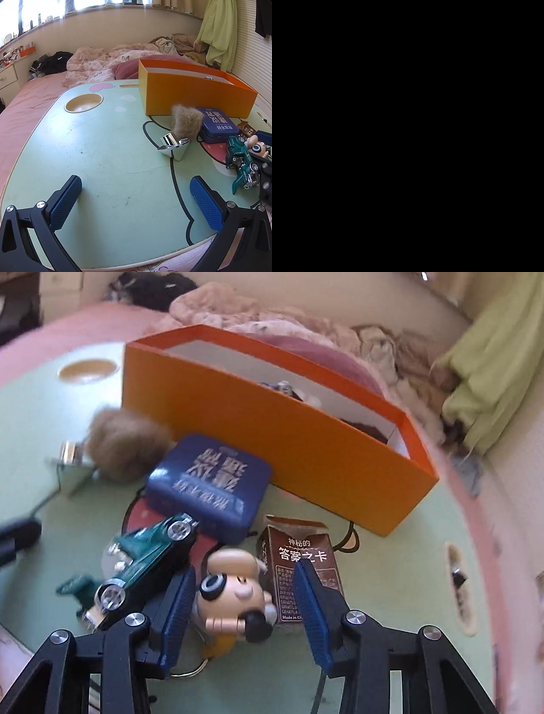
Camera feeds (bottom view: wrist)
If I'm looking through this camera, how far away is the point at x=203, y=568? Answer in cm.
13.6 centimetres.
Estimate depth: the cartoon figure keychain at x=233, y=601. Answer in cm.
9.7 centimetres.
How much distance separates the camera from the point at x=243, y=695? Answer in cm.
9.7 centimetres.
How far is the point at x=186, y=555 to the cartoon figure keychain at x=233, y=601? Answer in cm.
3.4 centimetres.
